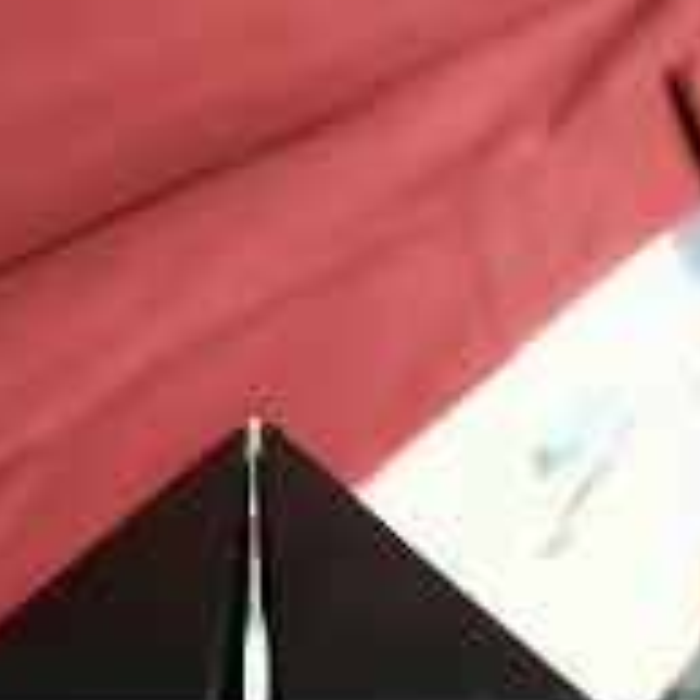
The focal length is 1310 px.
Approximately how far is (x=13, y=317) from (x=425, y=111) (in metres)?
0.14

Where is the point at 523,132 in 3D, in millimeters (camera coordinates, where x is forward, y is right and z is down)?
(390, 52, -65)

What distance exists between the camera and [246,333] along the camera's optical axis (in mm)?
319

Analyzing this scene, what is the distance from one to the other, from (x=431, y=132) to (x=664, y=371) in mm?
177

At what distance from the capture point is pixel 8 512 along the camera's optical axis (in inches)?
10.82

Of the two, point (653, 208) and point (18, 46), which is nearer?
point (18, 46)

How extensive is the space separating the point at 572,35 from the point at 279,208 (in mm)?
134

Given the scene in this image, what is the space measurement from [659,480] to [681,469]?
17 millimetres

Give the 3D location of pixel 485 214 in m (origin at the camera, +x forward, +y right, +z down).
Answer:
(0.383, 0.039, -0.040)

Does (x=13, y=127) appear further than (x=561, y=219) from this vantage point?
No

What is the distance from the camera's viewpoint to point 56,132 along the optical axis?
268mm

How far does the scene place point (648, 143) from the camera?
44.6cm

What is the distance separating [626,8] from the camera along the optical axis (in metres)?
0.42

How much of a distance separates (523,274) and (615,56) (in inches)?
3.13

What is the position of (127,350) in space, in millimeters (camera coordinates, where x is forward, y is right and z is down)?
(291, -50, 0)

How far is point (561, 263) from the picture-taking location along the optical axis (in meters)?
0.42

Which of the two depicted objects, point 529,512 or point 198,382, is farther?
point 529,512

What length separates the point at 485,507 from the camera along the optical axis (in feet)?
1.37

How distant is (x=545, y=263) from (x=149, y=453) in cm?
16.2

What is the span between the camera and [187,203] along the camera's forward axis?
0.30 meters

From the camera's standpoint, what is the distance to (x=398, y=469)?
14.99 inches
